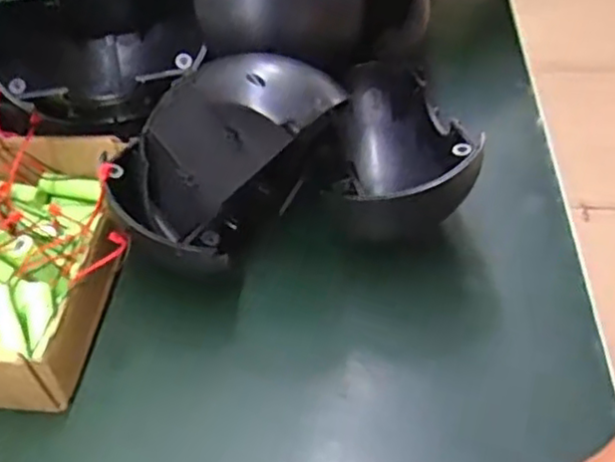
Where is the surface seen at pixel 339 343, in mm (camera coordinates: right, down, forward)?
(16, 59, 362)

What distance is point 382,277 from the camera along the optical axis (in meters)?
0.387

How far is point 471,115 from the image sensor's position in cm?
49.5

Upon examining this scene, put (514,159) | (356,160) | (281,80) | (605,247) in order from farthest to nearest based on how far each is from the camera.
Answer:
(605,247) > (514,159) > (356,160) > (281,80)

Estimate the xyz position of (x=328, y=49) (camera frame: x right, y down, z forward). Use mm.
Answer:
(13, -113, 406)

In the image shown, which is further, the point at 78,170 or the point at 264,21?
the point at 78,170

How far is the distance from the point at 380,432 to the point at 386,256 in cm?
10.0

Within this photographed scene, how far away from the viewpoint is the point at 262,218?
16.21 inches

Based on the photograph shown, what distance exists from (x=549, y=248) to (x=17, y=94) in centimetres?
32.1

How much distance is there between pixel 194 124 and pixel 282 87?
53mm

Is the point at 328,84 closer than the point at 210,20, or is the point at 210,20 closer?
the point at 328,84

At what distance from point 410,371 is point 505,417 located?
0.048 metres

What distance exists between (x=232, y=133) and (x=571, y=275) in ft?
0.680

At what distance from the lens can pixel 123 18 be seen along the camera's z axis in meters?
0.427

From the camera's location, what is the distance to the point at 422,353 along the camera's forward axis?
1.180 feet

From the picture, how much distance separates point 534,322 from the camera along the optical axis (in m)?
0.375

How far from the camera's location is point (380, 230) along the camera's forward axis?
36.5cm

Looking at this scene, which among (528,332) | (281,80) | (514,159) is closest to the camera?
(281,80)

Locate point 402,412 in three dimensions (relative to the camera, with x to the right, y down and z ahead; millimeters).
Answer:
(45, 88, 340)

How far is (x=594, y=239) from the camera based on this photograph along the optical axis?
1.420m

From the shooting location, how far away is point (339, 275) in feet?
1.274

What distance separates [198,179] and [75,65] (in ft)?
0.478

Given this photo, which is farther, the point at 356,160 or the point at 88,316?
the point at 356,160
